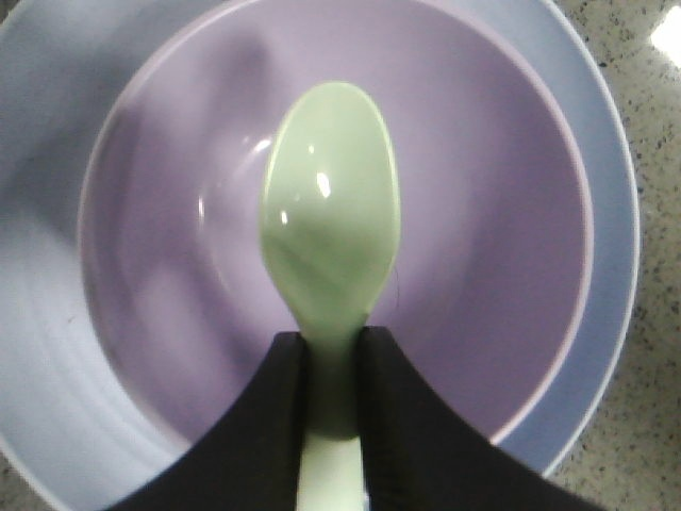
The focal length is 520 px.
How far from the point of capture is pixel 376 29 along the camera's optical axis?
0.156 meters

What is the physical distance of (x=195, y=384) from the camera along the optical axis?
15.0 cm

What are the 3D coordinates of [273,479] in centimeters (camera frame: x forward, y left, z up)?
(6.5, 0.7, -3.0)

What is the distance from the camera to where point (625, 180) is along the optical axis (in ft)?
0.599

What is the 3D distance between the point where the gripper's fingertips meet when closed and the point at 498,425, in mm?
52

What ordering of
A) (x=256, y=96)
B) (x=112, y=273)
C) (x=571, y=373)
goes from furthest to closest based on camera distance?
(x=571, y=373), (x=256, y=96), (x=112, y=273)

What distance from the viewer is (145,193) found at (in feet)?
0.494

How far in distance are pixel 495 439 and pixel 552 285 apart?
4.7cm

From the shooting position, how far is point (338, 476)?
0.350ft

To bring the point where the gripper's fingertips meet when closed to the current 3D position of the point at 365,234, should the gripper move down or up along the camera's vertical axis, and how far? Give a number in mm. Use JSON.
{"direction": "up", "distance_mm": 30}

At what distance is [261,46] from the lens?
147mm

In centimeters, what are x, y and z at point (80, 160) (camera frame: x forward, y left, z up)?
(17.8, 8.4, 2.5)

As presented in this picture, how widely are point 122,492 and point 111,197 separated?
9.7 centimetres

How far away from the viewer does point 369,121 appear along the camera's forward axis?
0.118 metres

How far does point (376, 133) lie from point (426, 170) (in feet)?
0.238

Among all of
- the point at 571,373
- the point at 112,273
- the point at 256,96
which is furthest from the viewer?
the point at 571,373

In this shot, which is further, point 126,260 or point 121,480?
point 121,480

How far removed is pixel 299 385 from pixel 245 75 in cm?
9.5

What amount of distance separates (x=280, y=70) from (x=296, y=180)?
5.5 cm

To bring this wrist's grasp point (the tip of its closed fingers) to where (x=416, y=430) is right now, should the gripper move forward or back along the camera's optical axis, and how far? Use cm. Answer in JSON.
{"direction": "back", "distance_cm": 4.3}

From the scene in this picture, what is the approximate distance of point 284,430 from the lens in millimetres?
77

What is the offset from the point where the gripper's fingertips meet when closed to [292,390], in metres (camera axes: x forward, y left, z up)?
(-0.032, 0.007, 0.004)

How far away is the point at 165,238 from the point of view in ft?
0.519

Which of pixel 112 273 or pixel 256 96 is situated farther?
pixel 256 96

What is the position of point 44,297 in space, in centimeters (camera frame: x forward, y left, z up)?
(17.3, 9.3, -2.0)

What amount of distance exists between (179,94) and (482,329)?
0.369ft

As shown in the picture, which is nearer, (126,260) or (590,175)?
(126,260)
